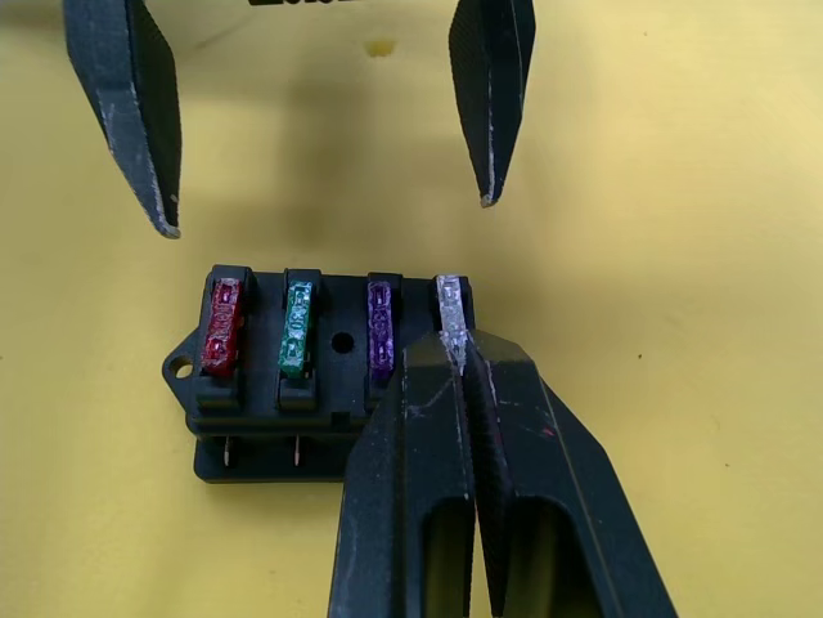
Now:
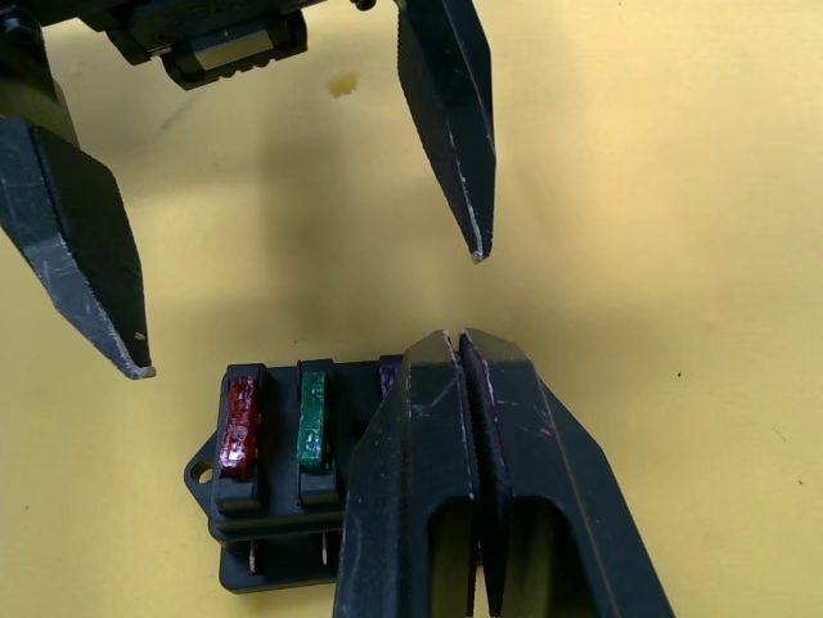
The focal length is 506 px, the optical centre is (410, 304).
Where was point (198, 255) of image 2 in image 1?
[211, 158]
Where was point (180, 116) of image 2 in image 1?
[219, 40]
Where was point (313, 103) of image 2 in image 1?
[349, 56]
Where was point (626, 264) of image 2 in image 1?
[612, 247]
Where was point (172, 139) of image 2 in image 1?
[208, 57]
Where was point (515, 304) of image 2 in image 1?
[504, 259]
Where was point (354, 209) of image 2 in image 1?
[369, 150]
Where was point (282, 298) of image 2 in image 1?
[285, 211]
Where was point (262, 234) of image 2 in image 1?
[278, 154]
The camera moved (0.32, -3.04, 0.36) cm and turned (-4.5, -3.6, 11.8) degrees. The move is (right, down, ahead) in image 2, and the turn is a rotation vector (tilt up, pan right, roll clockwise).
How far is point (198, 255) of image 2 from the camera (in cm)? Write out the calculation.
Match in image 1: (211, 158)
Lens distortion: small
Corrected for the turn = (211, 158) rotated by (4.5, 3.6, -11.8) degrees = (213, 159)
Parallax in y = 159 − 255 = -96 px
Pixels from centre = 159 − 304 = -145 px
Depth = (focal length × move down − pixels from centre × move ahead) ÷ parallax = (506 × (-3.04) − (-145) × 0.36) ÷ (-96) = (-1538.24 − (-52.2)) ÷ (-96) = -1486.04 ÷ (-96) = 15.5 cm
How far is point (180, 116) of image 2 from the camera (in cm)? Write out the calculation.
Match in image 1: (219, 40)
Lens distortion: small
Corrected for the turn = (219, 40) rotated by (4.5, 3.6, -11.8) degrees = (193, 38)
Parallax in y = 38 − 116 = -78 px
Pixels from centre = 38 − 304 = -266 px
Depth = (focal length × move down − pixels from centre × move ahead) ÷ parallax = (506 × (-3.04) − (-266) × 0.36) ÷ (-78) = (-1538.24 − (-95.76)) ÷ (-78) = -1442.48 ÷ (-78) = 18.5 cm
